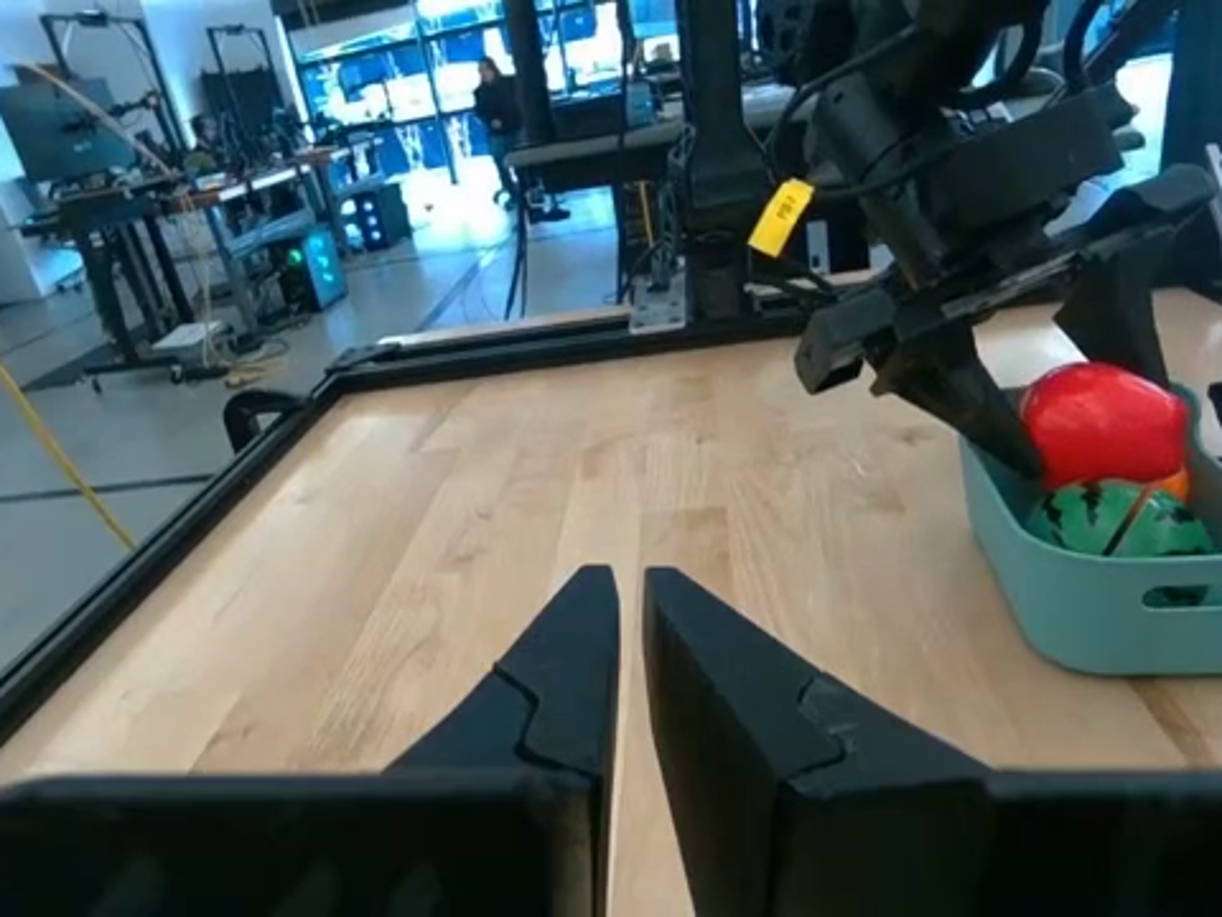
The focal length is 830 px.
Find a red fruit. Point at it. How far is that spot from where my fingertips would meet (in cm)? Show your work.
Where the fingertips would meet: pixel (635, 611), depth ≈ 11.0 cm
Red fruit: pixel (1103, 421), depth ≈ 32.6 cm
Forward = object depth - fingertip depth = 32.6 - 11.0 = 21.6 cm
Right of the fingertips ≈ 20.7 cm
Down from the fingertips ≈ -3.7 cm
Straight-line distance = sqrt(forward^2 + right^2 + down^2) = sqrt(21.6^2 + 20.7^2 + (-3.7)^2) = 30.1 cm
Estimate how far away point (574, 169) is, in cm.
124.8
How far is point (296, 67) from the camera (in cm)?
472.5
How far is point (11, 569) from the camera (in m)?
2.739
